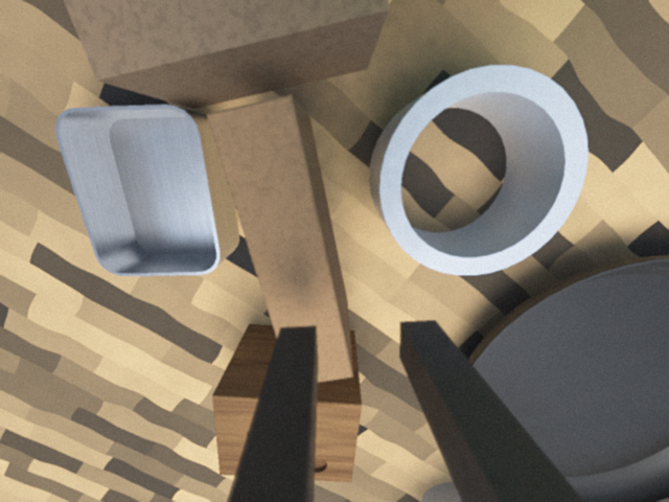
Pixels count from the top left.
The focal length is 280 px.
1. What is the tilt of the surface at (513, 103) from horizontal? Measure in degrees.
90°
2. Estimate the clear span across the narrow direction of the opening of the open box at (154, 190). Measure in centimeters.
6.8 cm
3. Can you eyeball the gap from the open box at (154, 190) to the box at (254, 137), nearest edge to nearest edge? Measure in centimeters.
2.2 cm
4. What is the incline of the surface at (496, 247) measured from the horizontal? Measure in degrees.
89°
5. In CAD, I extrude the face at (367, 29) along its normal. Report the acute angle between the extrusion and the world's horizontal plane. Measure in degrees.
0°
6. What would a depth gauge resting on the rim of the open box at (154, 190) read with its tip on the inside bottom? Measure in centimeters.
3.3 cm
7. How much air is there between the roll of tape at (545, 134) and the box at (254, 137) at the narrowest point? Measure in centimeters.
2.8 cm
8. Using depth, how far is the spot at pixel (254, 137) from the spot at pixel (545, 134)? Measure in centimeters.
13.5 cm
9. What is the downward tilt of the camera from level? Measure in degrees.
71°
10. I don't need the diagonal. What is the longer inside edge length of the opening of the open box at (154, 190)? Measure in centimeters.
8.6 cm
